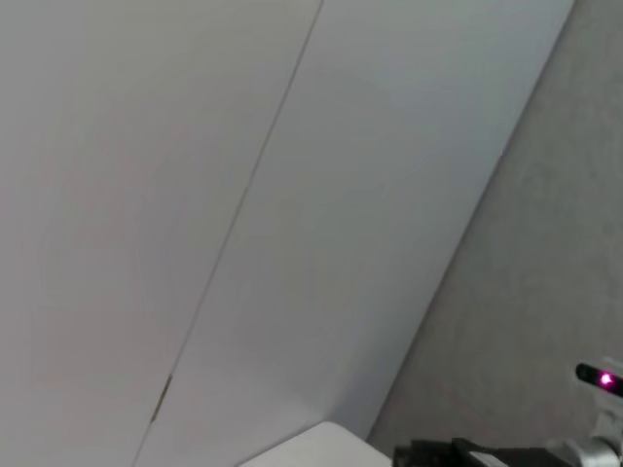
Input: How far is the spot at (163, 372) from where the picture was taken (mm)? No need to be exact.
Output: 511
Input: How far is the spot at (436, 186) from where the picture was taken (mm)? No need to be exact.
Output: 918
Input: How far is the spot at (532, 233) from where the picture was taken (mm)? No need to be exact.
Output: 1160
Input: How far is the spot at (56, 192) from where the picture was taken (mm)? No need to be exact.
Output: 341
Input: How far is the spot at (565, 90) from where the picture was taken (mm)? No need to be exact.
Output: 1133
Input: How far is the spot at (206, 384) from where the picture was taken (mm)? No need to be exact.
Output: 584
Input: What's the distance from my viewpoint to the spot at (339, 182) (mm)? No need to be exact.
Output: 630
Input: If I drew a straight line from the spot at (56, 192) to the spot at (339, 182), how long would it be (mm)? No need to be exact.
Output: 341
